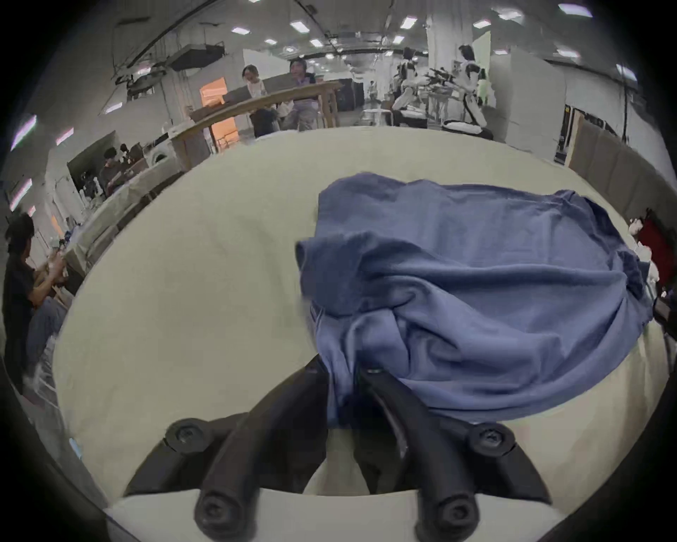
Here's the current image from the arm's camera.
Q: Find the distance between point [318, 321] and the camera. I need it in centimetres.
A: About 13.5 cm from the camera.
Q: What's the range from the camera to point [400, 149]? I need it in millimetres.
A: Around 421 mm.
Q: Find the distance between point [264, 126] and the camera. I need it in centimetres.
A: Point [264, 126] sits about 183.2 cm away.
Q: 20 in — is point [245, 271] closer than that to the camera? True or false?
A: True
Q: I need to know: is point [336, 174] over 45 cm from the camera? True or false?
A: False
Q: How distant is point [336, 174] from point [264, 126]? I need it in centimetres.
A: It's about 229.8 cm.
